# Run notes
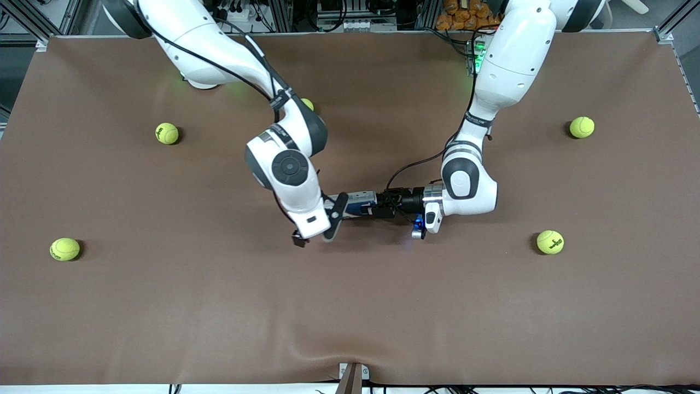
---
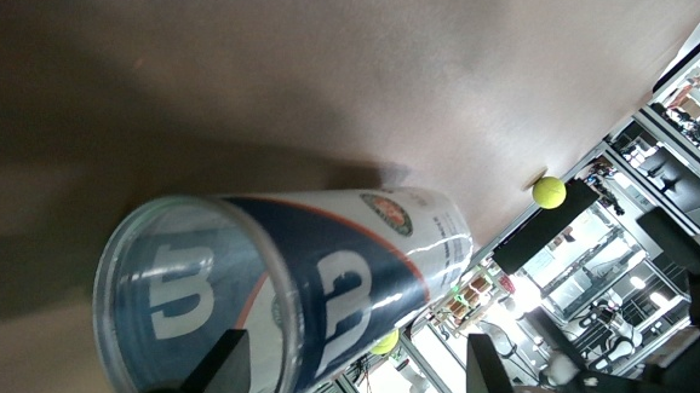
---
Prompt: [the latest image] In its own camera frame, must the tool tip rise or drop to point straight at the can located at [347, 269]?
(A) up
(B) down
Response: A

